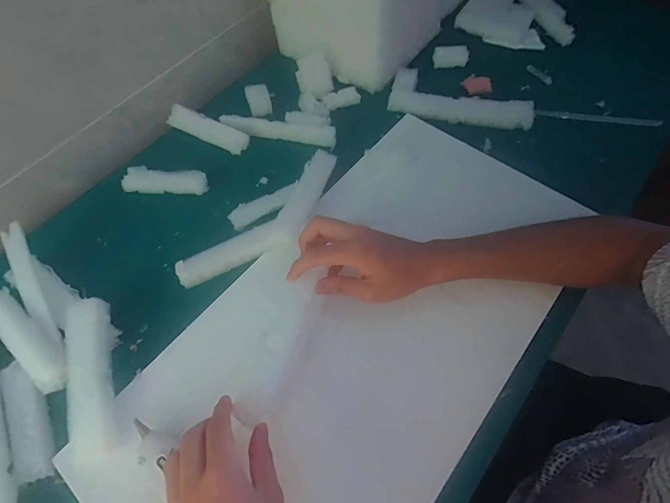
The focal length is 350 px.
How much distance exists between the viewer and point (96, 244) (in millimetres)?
466

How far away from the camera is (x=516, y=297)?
0.393m

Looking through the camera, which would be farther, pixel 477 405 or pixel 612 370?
pixel 612 370

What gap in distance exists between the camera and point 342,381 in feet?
1.220

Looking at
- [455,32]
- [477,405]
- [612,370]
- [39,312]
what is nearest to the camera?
[477,405]

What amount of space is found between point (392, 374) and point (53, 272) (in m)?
0.423

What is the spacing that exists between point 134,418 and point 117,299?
0.490ft

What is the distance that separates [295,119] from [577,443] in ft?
1.820

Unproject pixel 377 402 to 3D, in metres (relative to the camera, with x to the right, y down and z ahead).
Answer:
(0.044, 0.156, 0.364)

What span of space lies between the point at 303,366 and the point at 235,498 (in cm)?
15.1

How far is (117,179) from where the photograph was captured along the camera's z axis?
19.45 inches

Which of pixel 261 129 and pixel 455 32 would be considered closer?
pixel 261 129

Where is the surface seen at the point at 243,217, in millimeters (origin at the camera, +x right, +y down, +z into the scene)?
(-121, -45, 469)

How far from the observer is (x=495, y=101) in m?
0.515

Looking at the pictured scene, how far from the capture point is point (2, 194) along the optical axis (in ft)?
1.513

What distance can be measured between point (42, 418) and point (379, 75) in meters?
0.610

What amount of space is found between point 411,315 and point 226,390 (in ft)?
0.700

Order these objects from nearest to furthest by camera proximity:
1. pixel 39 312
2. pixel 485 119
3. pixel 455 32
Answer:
pixel 39 312 < pixel 485 119 < pixel 455 32

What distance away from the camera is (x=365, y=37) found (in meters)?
0.503

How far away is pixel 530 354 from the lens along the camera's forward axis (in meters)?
0.380

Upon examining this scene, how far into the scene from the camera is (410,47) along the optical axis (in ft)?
1.940

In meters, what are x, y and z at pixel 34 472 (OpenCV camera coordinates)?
(-0.285, 0.209, 0.336)

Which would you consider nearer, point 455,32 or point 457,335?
point 457,335
